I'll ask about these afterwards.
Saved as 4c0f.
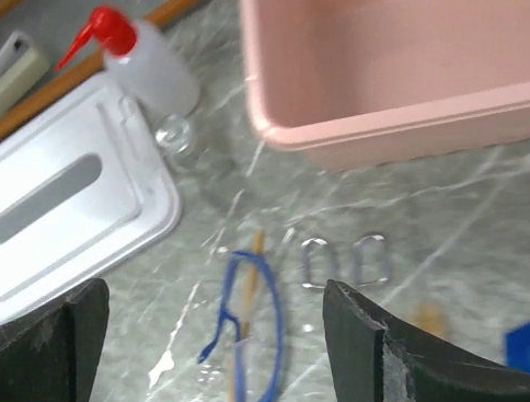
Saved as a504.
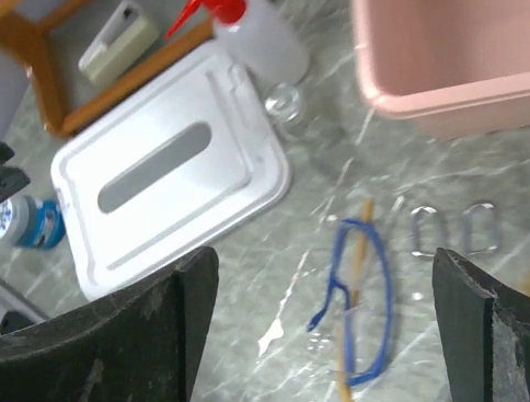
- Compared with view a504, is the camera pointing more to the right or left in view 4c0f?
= right
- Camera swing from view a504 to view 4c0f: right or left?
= right
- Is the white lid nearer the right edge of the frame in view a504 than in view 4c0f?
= yes
